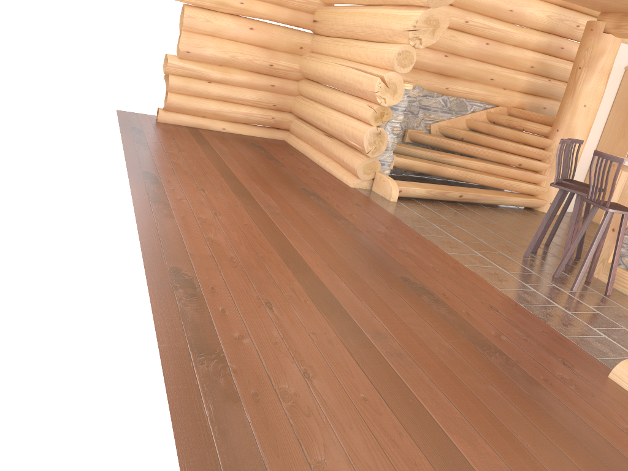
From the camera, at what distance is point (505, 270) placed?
5440 millimetres

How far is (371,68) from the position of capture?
748 cm

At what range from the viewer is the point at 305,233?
17.3ft

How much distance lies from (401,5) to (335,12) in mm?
1871

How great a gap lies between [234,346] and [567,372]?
2.23 metres

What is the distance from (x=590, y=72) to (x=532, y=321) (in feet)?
17.8

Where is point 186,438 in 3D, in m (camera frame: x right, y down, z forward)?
(-0.55, 0.87, 2.33)

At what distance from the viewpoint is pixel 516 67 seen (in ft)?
30.4

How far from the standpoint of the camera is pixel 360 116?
756 cm

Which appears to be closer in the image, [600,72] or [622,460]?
[622,460]

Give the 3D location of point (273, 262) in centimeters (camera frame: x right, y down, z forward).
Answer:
(-33, 22, 442)

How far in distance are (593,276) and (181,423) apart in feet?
16.4

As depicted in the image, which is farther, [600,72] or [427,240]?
[600,72]

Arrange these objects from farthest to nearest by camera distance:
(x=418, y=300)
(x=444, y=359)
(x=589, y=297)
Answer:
(x=589, y=297) > (x=418, y=300) > (x=444, y=359)

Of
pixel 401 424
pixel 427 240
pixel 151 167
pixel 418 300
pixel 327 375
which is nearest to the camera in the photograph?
pixel 401 424

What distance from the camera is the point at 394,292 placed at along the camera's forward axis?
4321 millimetres

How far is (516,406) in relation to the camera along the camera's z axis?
3.11m

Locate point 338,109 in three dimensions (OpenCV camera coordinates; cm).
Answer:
(38, -193, 833)

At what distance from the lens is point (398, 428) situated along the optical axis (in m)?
2.69

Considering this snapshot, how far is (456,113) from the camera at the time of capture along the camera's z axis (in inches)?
365

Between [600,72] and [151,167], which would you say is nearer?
[151,167]

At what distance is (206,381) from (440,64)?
731 centimetres

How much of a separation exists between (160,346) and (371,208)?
13.7ft
